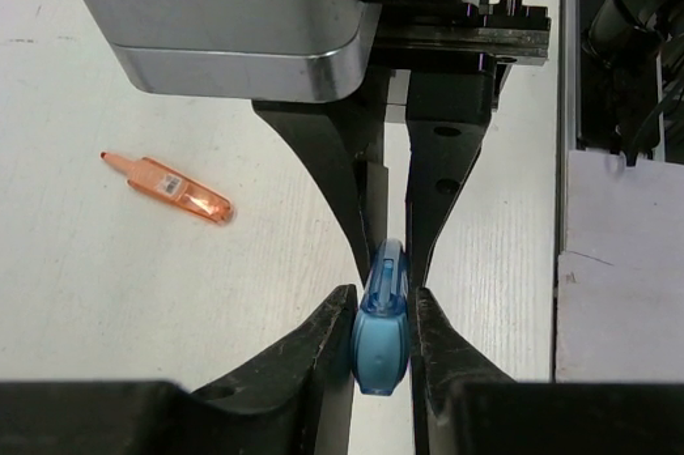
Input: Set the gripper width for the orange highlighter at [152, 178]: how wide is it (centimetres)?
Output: I'd say 2.6 centimetres.
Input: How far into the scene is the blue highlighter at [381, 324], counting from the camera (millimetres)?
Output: Looks like 120 millimetres.
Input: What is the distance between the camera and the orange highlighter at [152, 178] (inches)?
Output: The camera is 15.8 inches from the orange highlighter at [152, 178].
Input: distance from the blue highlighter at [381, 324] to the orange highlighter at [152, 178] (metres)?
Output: It's about 0.348 metres.
